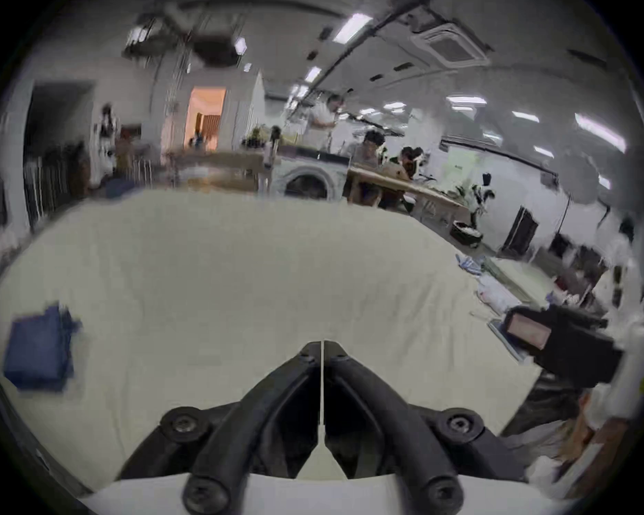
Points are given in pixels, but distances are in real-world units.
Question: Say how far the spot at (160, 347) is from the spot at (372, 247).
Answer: Approximately 59.8 centimetres

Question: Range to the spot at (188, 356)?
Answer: Approximately 21.0 centimetres

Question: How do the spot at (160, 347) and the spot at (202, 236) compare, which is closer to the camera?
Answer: The spot at (160, 347)

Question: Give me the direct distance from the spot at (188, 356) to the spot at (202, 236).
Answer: Approximately 36.6 centimetres

